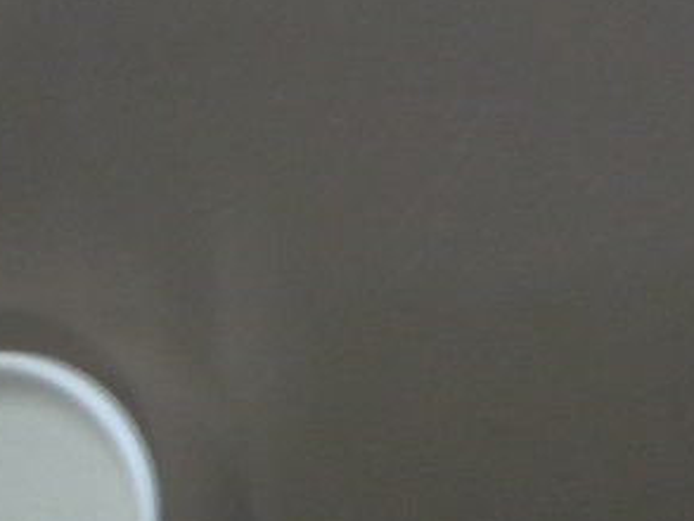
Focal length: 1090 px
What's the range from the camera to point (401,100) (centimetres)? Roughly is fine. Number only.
23
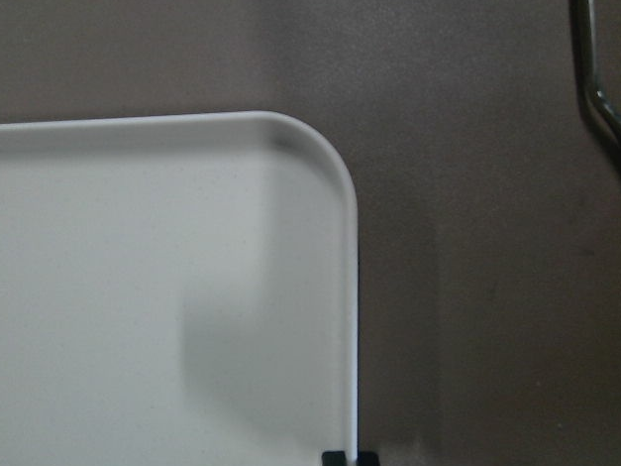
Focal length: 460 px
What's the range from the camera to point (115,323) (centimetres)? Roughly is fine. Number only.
18
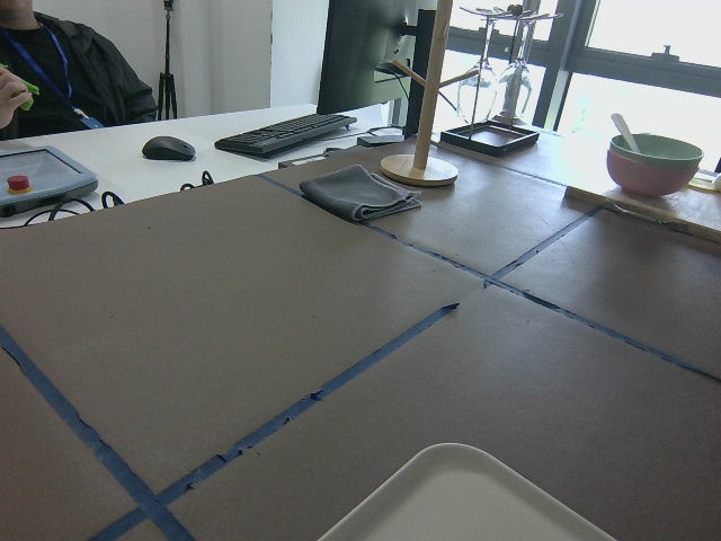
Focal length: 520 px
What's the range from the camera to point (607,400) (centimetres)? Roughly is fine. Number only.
40
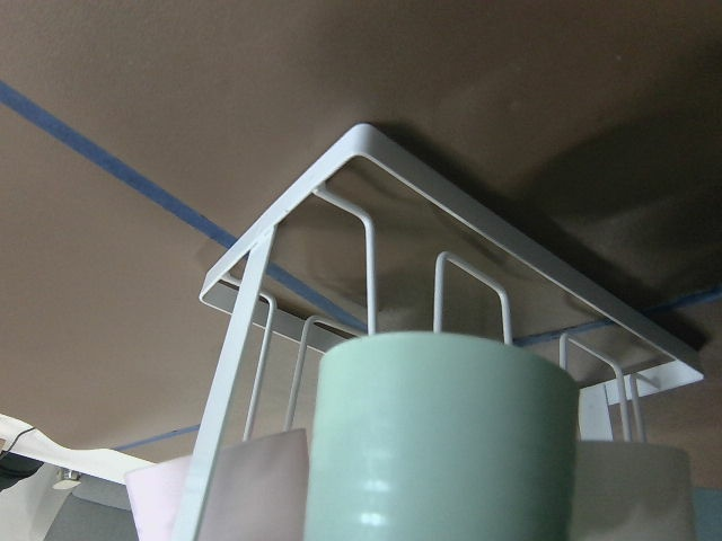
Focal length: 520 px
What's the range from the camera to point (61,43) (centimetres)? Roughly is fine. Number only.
16
